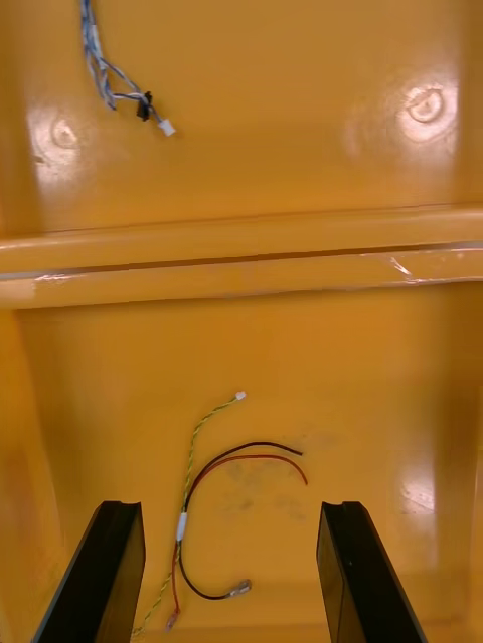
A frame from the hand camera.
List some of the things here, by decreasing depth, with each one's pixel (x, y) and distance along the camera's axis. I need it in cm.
- blue and white cable: [98, 65]; 21.8 cm
- yellow plastic bin: [306, 241]; 17.9 cm

